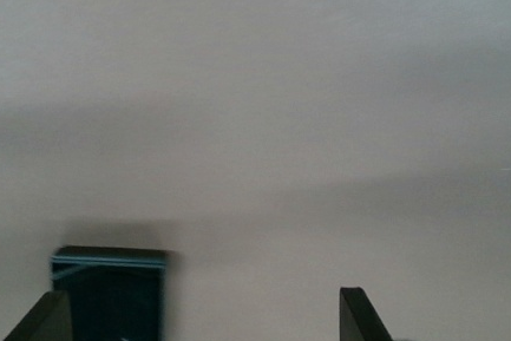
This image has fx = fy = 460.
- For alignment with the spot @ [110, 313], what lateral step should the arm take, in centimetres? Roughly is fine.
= left: 7
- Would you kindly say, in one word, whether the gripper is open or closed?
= Open
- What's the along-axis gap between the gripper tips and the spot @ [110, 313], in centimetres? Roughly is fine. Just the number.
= 12
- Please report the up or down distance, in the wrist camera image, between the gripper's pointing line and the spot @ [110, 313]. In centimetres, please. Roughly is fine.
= down: 7
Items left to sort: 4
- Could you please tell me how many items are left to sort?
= There are 4 items left to sort.
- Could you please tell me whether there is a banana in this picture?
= No, there isn't.
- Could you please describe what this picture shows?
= A dark, boxy object with a shiny front edge sits at the lower left on a plain greyish surface, with the dark tips of a gripper visible along the bottom edge.
